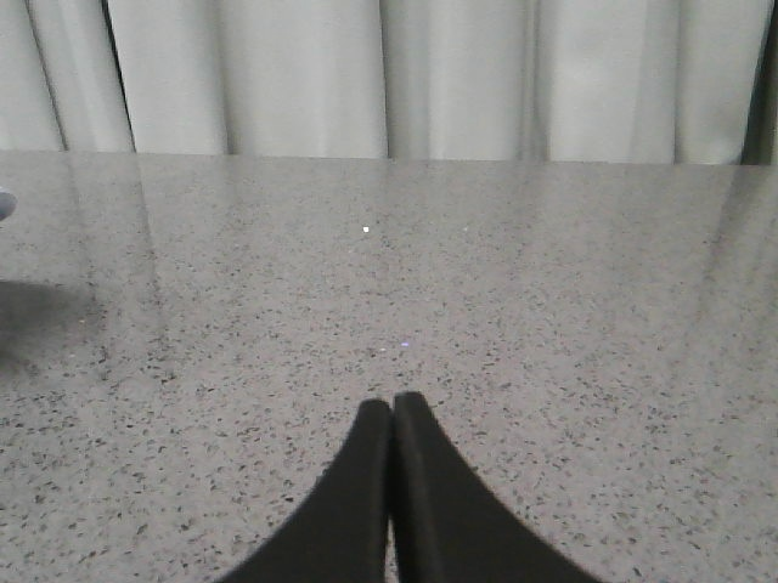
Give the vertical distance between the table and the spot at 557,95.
Measured up from the table, the spot at 557,95 is at 62 millimetres.
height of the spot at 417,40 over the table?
Relative to the table, the height of the spot at 417,40 is 110 millimetres.
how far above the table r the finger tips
The fingertips are 79 millimetres off the table.
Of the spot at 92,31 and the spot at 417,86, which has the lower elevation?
Of the spot at 92,31 and the spot at 417,86, the spot at 417,86 is lower.
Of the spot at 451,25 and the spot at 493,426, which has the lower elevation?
Of the spot at 451,25 and the spot at 493,426, the spot at 493,426 is lower.
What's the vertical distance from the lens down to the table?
The lens's height over the table is 159 millimetres.
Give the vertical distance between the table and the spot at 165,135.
The spot at 165,135 is 19 millimetres above the table.
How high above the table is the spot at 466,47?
The spot at 466,47 is 106 millimetres above the table.
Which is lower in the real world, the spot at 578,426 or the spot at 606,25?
Of the spot at 578,426 and the spot at 606,25, the spot at 578,426 is lower.
